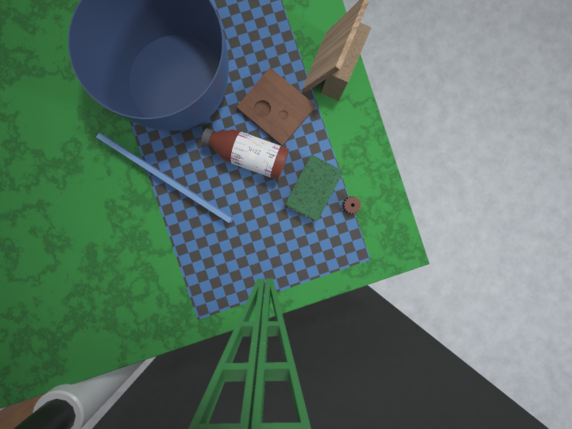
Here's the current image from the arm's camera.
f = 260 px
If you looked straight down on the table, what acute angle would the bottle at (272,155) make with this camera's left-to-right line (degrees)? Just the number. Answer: 19
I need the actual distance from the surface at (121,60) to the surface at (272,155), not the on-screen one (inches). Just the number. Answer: 12.8
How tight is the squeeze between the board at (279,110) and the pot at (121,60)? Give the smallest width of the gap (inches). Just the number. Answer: 1.0
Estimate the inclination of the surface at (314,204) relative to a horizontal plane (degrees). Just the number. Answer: 0
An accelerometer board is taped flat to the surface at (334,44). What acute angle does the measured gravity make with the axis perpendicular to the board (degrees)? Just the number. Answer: 67
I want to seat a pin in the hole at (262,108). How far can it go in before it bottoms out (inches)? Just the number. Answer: 0.3
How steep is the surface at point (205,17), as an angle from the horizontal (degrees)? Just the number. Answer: 81
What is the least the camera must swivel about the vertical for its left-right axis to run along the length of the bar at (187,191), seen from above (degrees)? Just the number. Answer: 33
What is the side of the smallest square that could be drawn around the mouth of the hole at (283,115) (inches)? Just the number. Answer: 0.7
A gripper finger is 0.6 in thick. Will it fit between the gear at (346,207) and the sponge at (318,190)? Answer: Yep
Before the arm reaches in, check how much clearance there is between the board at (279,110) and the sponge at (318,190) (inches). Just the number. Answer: 2.1
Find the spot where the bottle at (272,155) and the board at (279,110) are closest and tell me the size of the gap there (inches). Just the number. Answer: 0.4
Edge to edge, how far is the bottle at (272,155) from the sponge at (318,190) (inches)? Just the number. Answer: 1.2
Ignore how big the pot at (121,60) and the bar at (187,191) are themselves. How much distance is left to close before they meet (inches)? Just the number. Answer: 2.2
